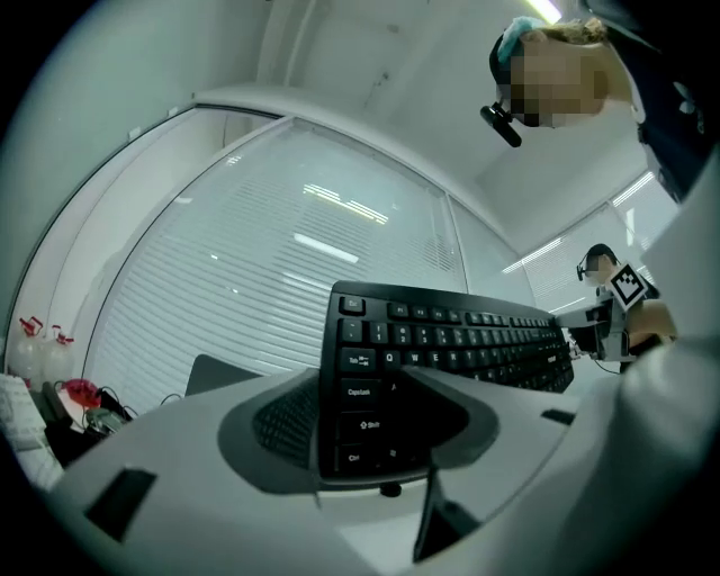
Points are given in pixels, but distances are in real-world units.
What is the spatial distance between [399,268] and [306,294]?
0.350 m

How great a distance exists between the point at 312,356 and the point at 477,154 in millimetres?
2728

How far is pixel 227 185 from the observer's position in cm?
45.3

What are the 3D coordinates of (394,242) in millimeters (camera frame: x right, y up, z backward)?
(139, 184, -663)

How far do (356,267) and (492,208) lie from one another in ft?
6.851

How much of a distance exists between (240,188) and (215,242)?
24.1 centimetres

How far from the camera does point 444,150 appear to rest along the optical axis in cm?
161.0

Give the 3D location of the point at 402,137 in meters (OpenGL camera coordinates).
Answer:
(0.418, 1.487, -1.329)

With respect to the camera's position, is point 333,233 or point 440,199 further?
point 440,199

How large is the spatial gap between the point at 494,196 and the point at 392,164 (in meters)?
1.788

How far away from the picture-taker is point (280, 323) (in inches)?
14.97

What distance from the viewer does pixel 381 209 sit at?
72.4 cm

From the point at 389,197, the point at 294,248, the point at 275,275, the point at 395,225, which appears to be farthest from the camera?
the point at 389,197

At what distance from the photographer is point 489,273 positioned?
92.0 cm

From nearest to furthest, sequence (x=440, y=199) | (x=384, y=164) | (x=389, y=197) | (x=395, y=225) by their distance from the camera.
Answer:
(x=395, y=225)
(x=389, y=197)
(x=384, y=164)
(x=440, y=199)

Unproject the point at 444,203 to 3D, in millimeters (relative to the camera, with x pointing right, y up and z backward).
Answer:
(614, 614, -1078)

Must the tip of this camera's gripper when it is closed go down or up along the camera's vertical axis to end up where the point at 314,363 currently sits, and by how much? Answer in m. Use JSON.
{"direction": "down", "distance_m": 0.126}

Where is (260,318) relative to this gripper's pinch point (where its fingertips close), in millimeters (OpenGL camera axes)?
(-242, -20, -253)

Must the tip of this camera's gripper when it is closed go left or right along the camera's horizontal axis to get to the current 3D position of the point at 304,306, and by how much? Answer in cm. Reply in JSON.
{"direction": "left", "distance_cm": 15.0}

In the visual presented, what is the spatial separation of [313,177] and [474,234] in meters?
1.108

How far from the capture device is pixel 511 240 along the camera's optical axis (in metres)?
1.472

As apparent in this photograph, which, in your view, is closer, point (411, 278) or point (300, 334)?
point (300, 334)

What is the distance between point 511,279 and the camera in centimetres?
108.8

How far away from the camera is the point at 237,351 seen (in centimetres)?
31.5

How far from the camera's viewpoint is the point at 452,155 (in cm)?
165.7

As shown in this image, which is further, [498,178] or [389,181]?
[498,178]

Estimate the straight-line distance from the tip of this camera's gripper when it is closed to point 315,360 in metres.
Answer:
0.314
